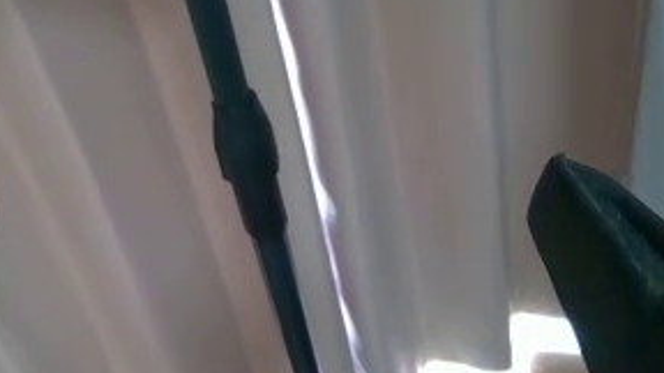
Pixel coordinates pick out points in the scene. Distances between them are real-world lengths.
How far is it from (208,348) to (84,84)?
40.0 centimetres

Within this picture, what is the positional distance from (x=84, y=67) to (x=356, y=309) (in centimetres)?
46.8

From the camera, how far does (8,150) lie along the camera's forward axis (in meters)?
0.689

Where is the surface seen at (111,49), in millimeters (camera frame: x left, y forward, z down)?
(203, 672, -127)

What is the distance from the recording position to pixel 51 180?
0.724 meters

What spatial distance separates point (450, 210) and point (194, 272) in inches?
12.18

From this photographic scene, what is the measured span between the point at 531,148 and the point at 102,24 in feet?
1.643

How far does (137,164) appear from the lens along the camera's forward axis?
2.455ft

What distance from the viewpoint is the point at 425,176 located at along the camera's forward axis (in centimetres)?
87.6

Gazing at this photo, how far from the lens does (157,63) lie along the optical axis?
2.287 ft

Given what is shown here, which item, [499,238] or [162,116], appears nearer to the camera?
[162,116]

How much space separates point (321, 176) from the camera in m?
0.822

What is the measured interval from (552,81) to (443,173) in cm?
14.7

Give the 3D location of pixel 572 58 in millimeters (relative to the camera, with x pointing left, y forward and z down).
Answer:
(-246, 844, -134)

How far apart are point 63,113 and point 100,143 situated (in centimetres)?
5.0

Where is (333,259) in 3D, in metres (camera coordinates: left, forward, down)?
(0.002, 0.899, 0.086)

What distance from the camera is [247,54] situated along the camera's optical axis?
0.709 m

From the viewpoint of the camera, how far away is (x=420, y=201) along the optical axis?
897 mm

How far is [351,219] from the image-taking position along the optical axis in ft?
2.848
